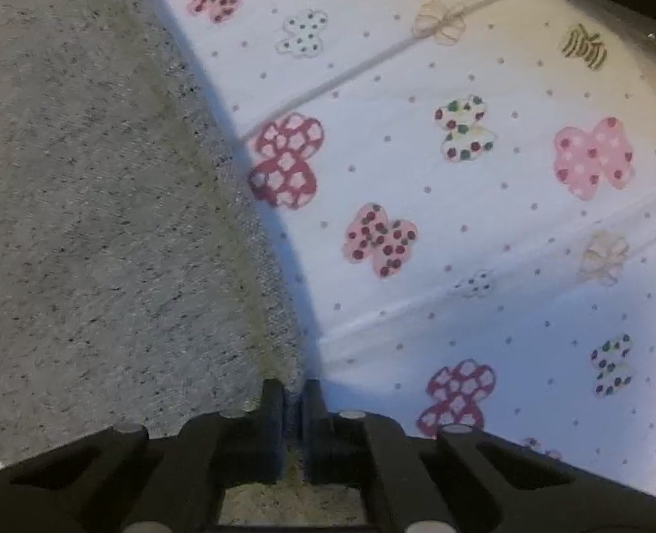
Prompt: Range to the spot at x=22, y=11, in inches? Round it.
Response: Approximately 6 inches

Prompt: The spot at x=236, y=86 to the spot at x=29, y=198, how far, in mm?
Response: Approximately 95 millimetres

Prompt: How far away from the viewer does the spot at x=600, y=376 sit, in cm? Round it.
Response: Approximately 16 centimetres

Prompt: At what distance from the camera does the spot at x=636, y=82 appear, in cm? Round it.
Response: Approximately 15 centimetres

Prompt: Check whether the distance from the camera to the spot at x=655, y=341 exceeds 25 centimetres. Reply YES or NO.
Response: NO

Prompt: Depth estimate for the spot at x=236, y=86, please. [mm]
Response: Approximately 163 millimetres

